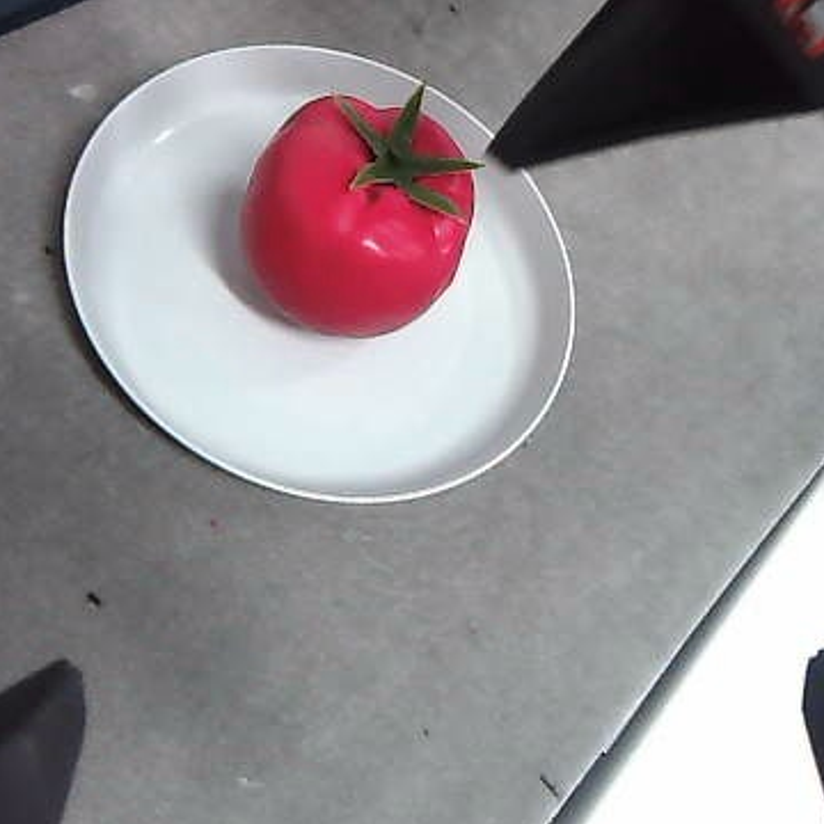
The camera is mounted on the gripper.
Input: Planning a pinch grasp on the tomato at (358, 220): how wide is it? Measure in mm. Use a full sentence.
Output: The width across the tomato at (358, 220) works out to 76mm.
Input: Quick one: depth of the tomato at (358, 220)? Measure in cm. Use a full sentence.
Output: The tomato at (358, 220) appears at a camera distance of 32.8cm.
